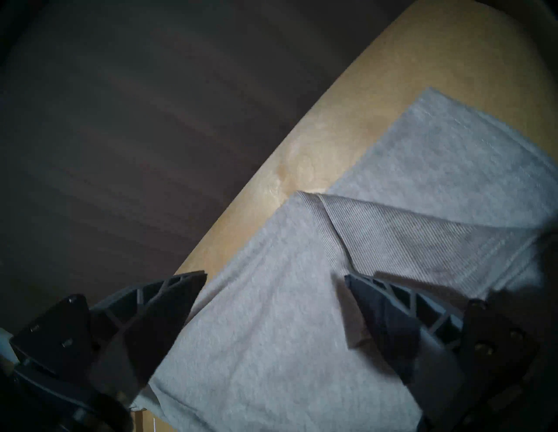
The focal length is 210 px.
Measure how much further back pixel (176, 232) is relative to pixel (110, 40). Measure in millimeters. It's 673 millimetres farther away.
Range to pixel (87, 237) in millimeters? Approximately 1080 millimetres.
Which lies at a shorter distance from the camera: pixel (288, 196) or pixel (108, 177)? Pixel (288, 196) is the nearer one.
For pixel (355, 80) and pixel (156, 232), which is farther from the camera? The farther one is pixel (156, 232).
